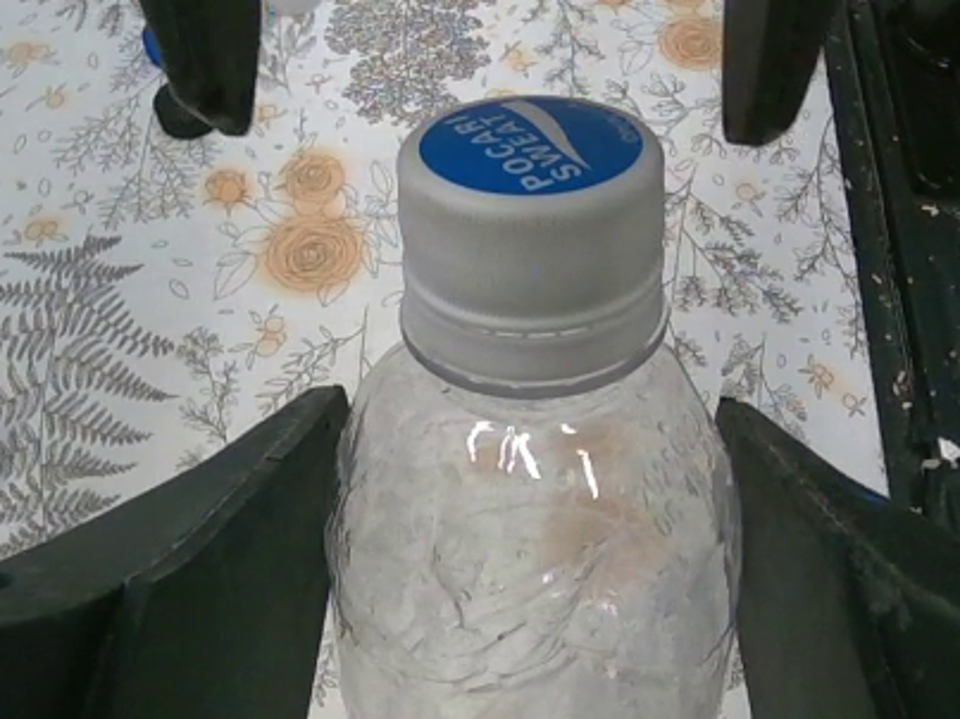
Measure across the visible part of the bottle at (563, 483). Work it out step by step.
Actual size: about 5.1 cm
Opposite edges: (341, 483), (730, 483)
Size in pixels = 730 - 341 = 389 px
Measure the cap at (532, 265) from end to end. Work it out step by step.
Actual size: about 3.5 cm
Opposite edges: (530, 98), (534, 396)
Size in pixels = sqrt((534 - 530)^2 + (396 - 98)^2) = 298 px
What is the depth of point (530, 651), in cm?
11.3
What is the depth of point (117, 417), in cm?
36.1
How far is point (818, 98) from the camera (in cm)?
45.5
